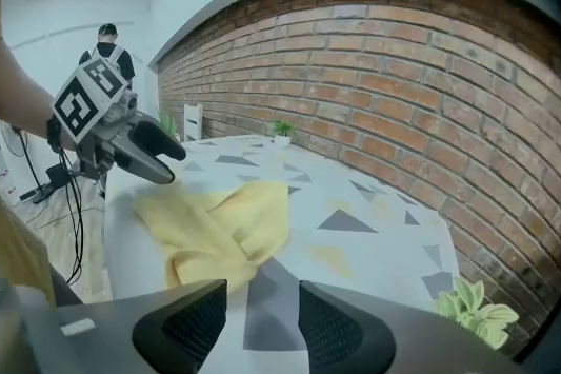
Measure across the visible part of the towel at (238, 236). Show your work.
True size ≈ 17.0 cm
Opposite edges: (157, 241), (289, 234)
Size in the image = √((289 − 157)² + (241 − 234)²) = 132 px
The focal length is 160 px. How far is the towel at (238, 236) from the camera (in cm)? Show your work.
Depth = focal length × true size / size in the image = 160 × 17.0 / 132 = 20.6 cm
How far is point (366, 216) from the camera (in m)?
0.264
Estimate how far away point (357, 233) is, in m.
0.223
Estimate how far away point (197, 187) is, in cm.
28.3
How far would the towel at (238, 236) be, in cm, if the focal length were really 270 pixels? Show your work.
Depth = focal length × true size / size in the image = 270 × 17.0 / 132 = 34.8 cm
